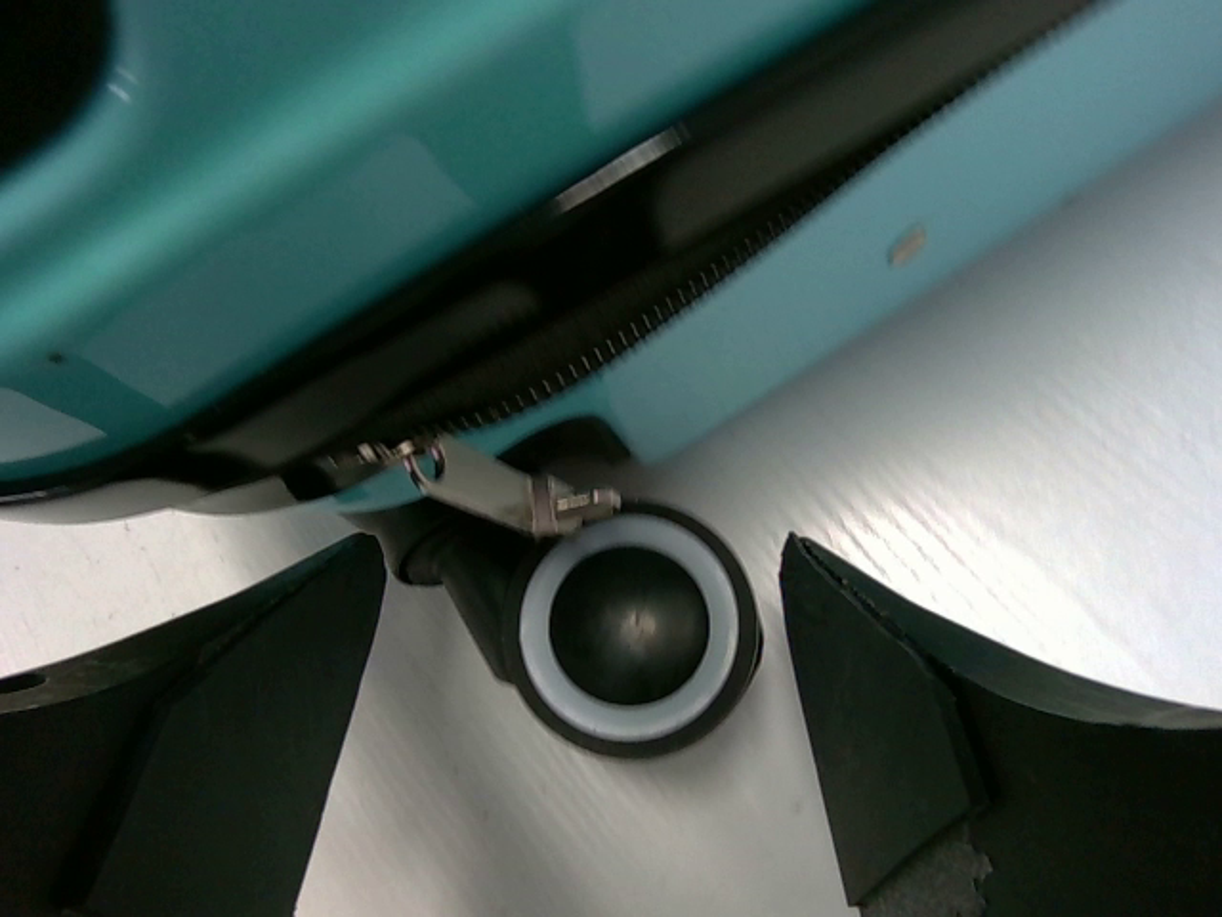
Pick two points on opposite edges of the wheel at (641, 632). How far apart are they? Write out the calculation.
Actual size ~ 5.2 cm
Opposite edges: (522, 694), (745, 579)
Apparent size = sqrt((745 - 522)**2 + (694 - 579)**2) = 251 px
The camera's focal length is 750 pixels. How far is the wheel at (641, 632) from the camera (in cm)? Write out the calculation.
Depth = focal length * actual size / apparent size = 750 * 5.2 / 251 = 15.5 cm
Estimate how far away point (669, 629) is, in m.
0.156
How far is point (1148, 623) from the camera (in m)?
0.175
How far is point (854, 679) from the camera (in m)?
0.106
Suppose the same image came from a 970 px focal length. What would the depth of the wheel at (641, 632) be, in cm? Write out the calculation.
Depth = focal length * actual size / apparent size = 970 * 5.2 / 251 = 20.1 cm
